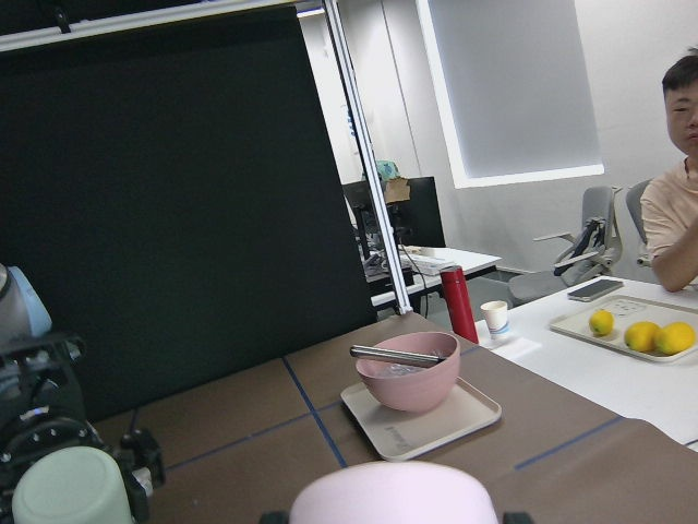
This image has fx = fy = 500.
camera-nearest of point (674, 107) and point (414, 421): point (414, 421)
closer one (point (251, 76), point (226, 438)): point (226, 438)
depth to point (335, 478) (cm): 15
